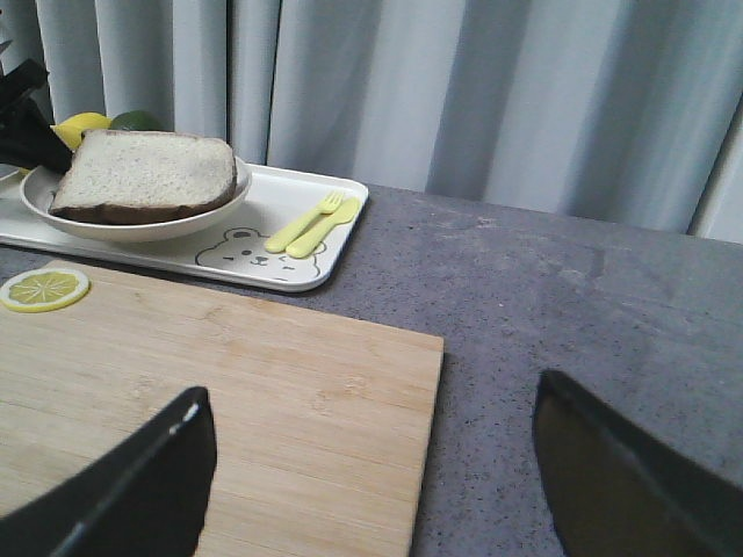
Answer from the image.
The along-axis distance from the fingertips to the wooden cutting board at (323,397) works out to 208 millimeters.
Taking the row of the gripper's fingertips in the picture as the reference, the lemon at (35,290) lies above it.
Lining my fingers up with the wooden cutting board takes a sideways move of 33 millimeters to the left.
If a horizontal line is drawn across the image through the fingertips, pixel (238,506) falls below it.
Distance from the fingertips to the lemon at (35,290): 391 millimeters.
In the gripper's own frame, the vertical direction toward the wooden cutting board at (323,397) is down.
